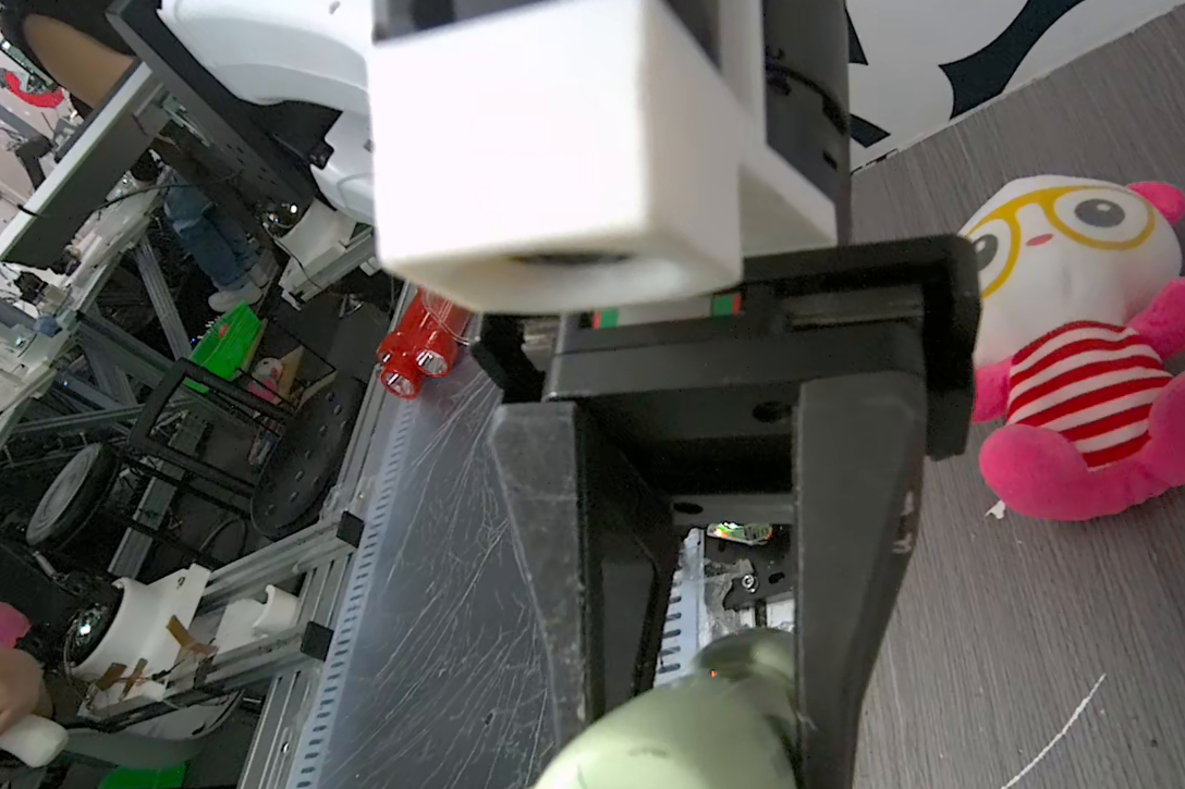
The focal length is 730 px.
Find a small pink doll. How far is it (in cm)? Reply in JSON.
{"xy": [1085, 354], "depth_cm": 34.6}
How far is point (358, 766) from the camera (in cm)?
59.9
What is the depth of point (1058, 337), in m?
0.358
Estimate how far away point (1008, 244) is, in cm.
38.7
